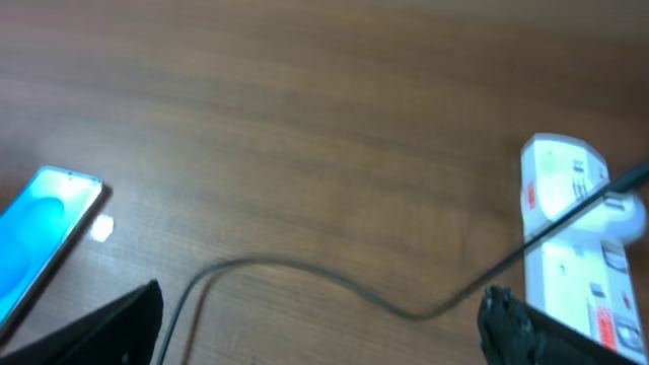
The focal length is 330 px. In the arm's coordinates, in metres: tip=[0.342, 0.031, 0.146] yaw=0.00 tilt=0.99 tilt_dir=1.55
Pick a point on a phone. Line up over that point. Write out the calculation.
Phone: pixel (46, 214)
Where the gripper would land: (317, 352)
Offset right in the picture ≈ -0.231 m
Offset up in the picture ≈ 0.102 m
Picture right, in the arm's axes = (cos(yaw), sin(yaw)) = (cos(0.00), sin(0.00)) = (1.000, 0.000)
Picture up, in the arm's axes = (-sin(yaw), cos(yaw)) = (0.000, 1.000)
Move = offset right × picture right + offset up × picture up = -0.231 × (1.000, 0.000) + 0.102 × (0.000, 1.000) = (-0.231, 0.102) m
Target = tip + move = (0.342, 0.031) + (-0.231, 0.102) = (0.111, 0.133) m
Length of the move = √((-0.231)² + 0.102²) = 0.253 m
Already lined up (within 0.02 m)? 0.253 ≥ 0.02, so no
